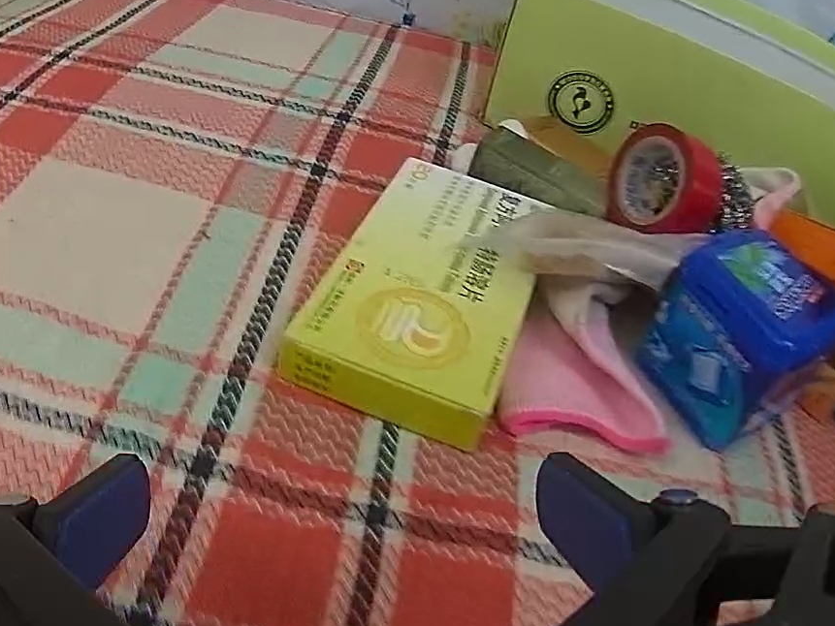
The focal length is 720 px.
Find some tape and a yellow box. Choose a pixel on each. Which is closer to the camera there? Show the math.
Tape: pixel (667, 179), depth ≈ 25.5 cm
Yellow box: pixel (408, 328), depth ≈ 22.5 cm
Comparison: 22.5 < 25.5
Closer to the camera: yellow box
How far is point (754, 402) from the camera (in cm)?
21.4
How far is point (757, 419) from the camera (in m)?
0.227
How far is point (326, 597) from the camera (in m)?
0.171
